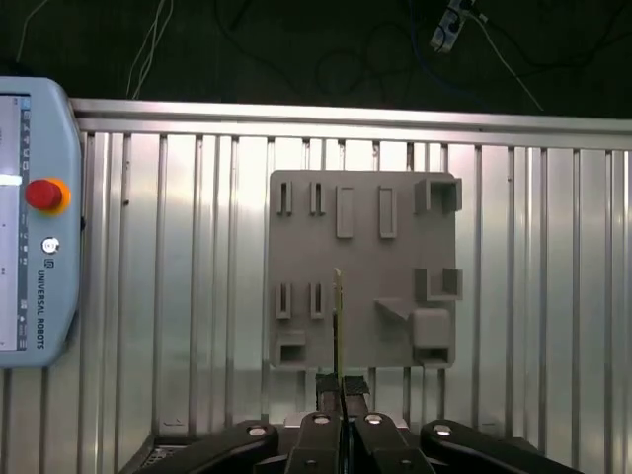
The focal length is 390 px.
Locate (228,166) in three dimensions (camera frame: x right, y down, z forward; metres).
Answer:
(-0.096, -0.085, 0.438)

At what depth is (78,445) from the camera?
419mm

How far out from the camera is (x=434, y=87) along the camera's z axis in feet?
4.277

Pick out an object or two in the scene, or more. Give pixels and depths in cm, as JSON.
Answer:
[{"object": "grey holder plate", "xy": [395, 256], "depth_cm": 43.5}]

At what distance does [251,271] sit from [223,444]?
0.339 m

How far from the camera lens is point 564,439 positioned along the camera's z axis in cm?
44.4

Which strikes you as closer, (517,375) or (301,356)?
(301,356)

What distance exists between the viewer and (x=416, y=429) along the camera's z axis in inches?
17.14

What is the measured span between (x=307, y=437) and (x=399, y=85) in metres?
1.358

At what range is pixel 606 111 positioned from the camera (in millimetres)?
1333

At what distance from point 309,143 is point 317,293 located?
0.170 meters

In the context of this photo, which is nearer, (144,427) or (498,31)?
(144,427)

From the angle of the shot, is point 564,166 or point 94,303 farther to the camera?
point 564,166

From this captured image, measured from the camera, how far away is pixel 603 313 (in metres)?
0.452

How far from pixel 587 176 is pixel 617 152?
0.048 m

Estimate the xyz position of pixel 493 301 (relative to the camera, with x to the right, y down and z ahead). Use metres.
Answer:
(0.205, 0.067, 0.446)

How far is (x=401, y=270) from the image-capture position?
1.426ft

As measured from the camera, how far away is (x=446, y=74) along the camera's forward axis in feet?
4.288
